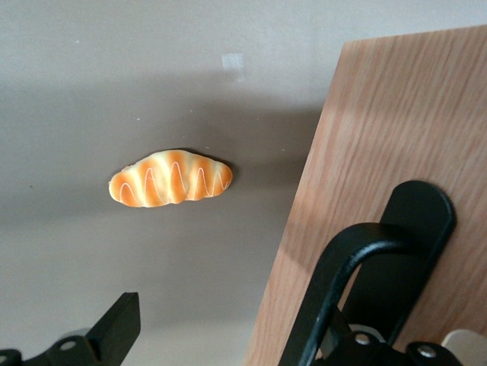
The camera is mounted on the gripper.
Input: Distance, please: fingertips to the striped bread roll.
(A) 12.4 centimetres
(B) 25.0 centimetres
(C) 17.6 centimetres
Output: C
